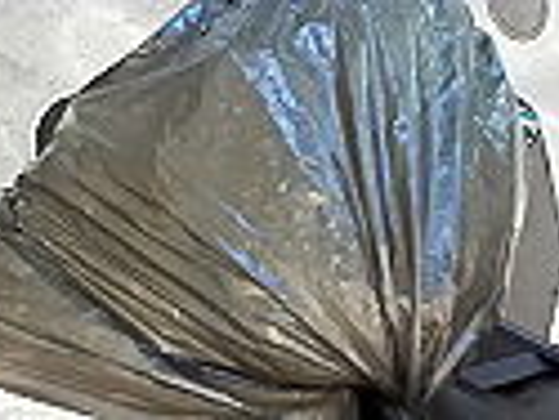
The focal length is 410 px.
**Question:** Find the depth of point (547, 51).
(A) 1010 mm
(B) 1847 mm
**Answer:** (A) 1010 mm

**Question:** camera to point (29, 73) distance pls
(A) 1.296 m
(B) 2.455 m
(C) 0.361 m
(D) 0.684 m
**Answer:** (D) 0.684 m

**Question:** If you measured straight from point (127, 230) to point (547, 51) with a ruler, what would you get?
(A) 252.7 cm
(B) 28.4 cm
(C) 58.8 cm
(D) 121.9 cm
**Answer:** (D) 121.9 cm

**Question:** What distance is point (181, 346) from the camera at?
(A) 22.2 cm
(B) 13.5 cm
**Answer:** (B) 13.5 cm

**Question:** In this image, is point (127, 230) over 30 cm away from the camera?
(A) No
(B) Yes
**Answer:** (A) No

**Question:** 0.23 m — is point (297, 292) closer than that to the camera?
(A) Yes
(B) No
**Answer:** (A) Yes

